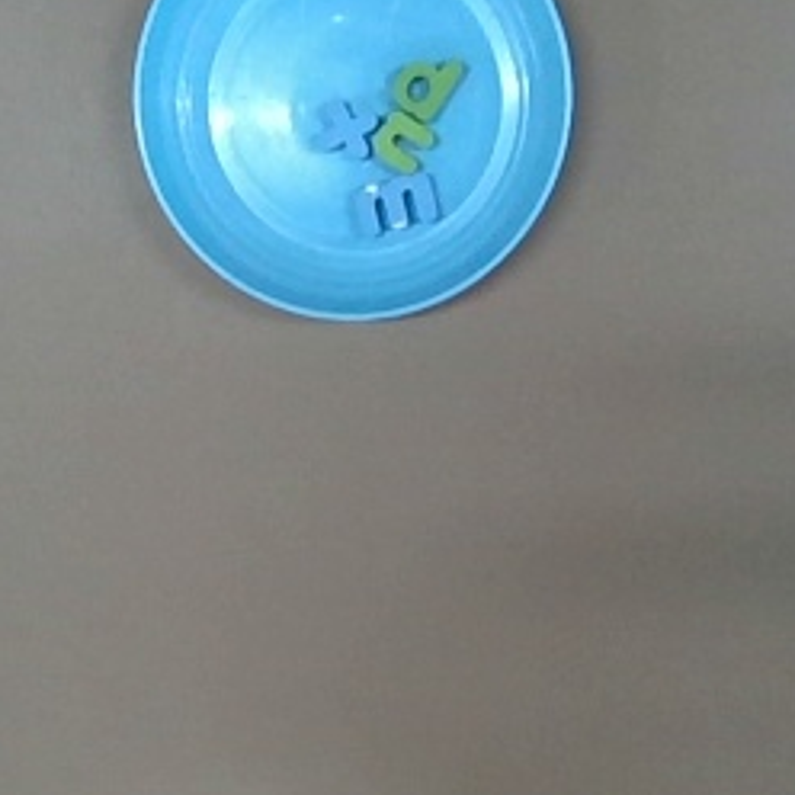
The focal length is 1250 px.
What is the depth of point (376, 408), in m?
0.612
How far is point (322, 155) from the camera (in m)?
0.586
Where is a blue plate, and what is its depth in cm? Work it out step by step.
Pixel: (354, 62)
Opposite edges: (136, 96), (572, 96)
Apparent size = 572 - 136 = 436 px
Physical size ≈ 19.9 cm
Distance from the camera = focal length * physical size / apparent size = 1250 * 19.9 / 436 = 57.1 cm
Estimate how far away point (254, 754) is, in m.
0.647
